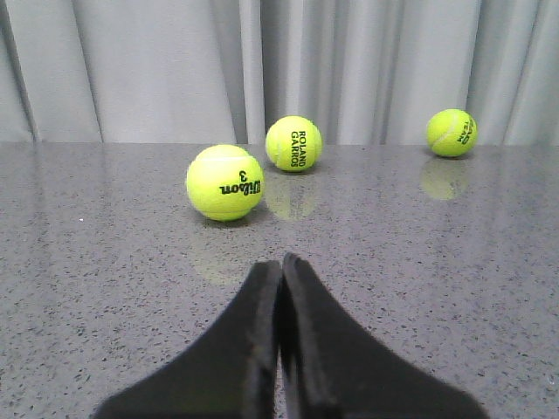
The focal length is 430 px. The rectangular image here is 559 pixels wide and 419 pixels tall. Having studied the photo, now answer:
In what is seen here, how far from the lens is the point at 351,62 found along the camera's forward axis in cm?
61.9

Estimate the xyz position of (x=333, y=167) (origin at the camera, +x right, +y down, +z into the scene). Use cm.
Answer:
(6.7, -2.9, 54.5)

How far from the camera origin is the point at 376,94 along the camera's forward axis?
2.132 ft

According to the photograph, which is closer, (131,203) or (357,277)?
(357,277)

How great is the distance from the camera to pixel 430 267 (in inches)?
12.39

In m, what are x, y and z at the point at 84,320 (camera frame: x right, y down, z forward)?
(-0.113, 0.076, 0.250)

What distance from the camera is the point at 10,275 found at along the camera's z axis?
29.3 cm

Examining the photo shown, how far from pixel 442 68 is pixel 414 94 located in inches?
2.04

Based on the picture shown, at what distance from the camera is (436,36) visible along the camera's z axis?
2.012 ft

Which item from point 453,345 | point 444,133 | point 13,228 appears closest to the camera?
point 453,345

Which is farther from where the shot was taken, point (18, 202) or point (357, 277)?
point (18, 202)

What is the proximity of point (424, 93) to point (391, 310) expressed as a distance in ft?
1.52

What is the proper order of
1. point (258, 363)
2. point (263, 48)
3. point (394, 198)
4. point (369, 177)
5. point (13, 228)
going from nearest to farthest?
point (258, 363), point (13, 228), point (394, 198), point (369, 177), point (263, 48)

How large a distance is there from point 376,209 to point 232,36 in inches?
13.30

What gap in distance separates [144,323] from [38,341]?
54 mm

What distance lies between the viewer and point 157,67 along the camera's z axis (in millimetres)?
592

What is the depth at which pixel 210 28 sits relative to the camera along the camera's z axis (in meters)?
0.58

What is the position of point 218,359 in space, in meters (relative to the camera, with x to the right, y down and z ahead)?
(-0.010, 0.027, 0.070)

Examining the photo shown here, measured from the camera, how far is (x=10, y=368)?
0.21 m

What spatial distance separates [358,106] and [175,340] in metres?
0.49

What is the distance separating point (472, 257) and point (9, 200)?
420 millimetres

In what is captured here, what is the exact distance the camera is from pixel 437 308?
0.880 feet

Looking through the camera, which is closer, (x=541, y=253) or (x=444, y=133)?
(x=541, y=253)
